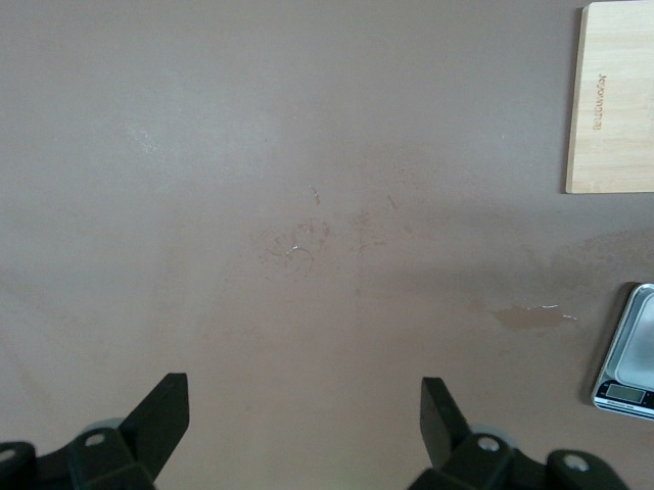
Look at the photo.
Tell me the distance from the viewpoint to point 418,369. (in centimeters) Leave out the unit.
62

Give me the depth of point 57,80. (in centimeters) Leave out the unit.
55

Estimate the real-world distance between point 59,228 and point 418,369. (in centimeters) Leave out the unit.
59

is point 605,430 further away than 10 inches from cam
Yes

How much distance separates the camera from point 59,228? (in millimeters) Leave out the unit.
589

